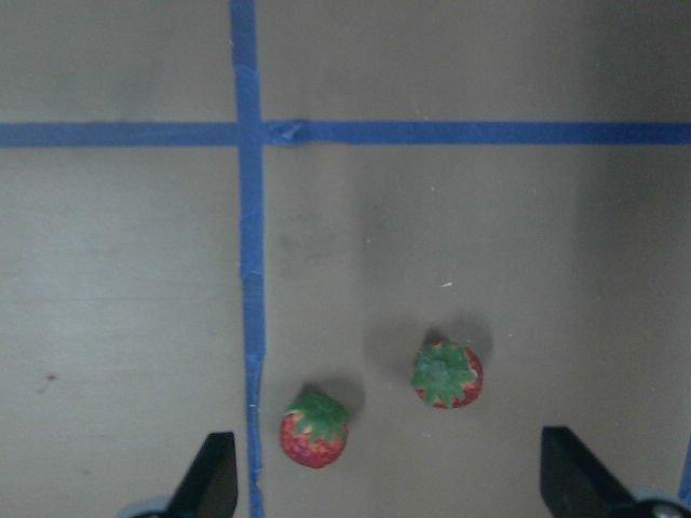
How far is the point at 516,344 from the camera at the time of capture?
0.812ft

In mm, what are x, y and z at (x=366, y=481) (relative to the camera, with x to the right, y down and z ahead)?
(10, 115, 260)

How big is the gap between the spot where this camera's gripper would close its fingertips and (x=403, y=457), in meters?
0.108

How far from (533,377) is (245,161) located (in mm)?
175

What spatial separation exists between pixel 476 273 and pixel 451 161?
0.177 ft

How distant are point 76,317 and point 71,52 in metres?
0.111

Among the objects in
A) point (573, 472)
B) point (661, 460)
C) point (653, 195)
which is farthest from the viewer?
point (661, 460)

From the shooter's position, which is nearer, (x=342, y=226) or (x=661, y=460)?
(x=342, y=226)

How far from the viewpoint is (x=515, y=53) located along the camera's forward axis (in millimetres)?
212

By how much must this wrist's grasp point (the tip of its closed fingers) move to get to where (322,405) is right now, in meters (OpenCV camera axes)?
(-0.023, 0.007, 0.065)

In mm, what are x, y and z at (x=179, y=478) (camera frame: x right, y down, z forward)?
(-83, 108, 249)

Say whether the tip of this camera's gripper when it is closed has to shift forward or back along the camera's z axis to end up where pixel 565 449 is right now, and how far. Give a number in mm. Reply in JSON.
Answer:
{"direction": "back", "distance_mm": 30}

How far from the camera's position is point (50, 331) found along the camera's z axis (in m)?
0.223

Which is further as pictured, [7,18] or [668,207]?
[668,207]

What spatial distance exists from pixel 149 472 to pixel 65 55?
192 mm

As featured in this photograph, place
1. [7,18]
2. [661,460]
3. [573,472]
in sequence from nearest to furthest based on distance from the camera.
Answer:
1. [573,472]
2. [7,18]
3. [661,460]

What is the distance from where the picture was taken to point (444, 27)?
207 mm

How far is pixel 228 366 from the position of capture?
23.6cm

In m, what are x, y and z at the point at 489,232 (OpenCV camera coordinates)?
(0.066, -0.013, 0.231)

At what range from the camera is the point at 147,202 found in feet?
0.700

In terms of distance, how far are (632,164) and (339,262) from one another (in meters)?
0.141

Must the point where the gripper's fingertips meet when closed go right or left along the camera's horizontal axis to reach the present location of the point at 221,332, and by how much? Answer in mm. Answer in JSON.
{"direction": "left", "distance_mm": 70}

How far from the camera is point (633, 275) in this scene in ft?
0.799

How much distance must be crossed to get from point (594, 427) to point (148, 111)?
26.5cm

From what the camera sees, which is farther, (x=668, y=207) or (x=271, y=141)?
(x=668, y=207)

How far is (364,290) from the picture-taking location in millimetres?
233

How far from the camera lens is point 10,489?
24.1cm
